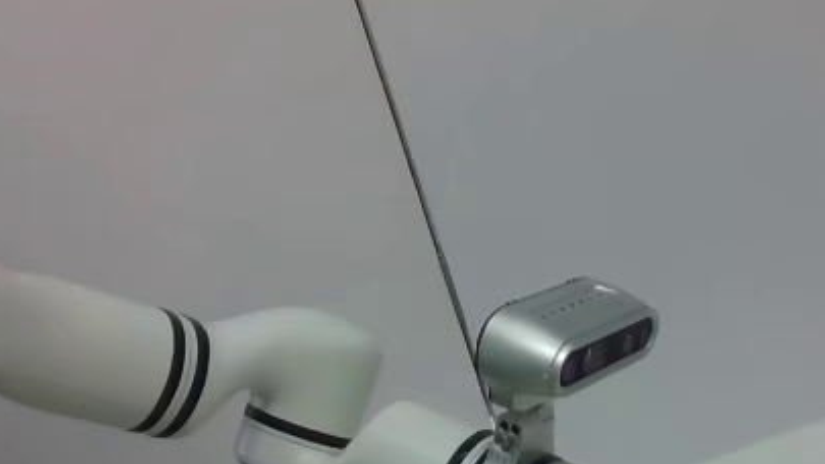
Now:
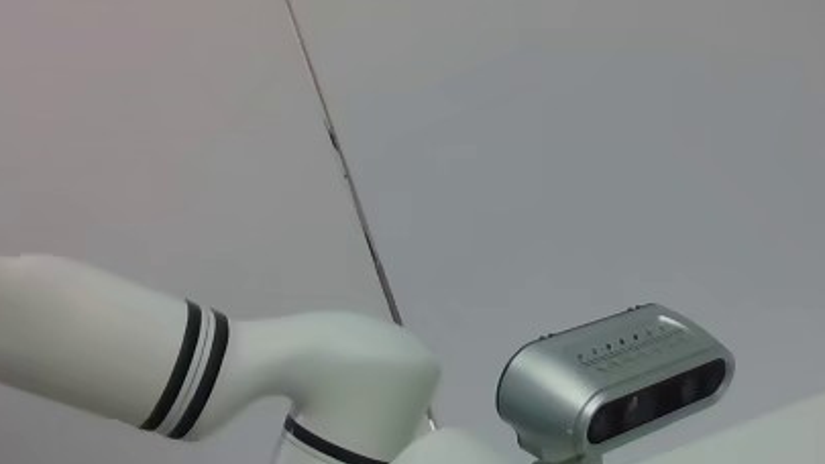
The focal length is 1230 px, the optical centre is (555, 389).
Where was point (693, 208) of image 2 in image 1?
[756, 207]
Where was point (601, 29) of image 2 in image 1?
[667, 26]
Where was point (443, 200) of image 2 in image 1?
[505, 196]
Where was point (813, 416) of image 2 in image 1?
out of view
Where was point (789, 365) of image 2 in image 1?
out of view
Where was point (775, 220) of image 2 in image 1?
out of view
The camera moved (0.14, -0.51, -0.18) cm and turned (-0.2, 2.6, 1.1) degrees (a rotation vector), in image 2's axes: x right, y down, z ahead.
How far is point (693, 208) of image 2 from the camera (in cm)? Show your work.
Same point in image 1: (756, 207)
Lens distortion: small
With the camera's turn undone = (756, 207) rotated by (0.2, -2.6, -1.1) degrees = (696, 200)
Disparity in y = 200 - 208 = -8 px, too small to triangulate
Depth by eye: about 91.1 cm
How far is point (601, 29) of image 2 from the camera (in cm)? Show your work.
Same point in image 1: (667, 26)
Lens distortion: small
With the camera's turn undone = (667, 26) rotated by (0.2, -2.6, -1.1) degrees = (604, 21)
Disparity in y = 21 - 29 = -8 px, too small to triangulate
Depth by eye: about 86.3 cm
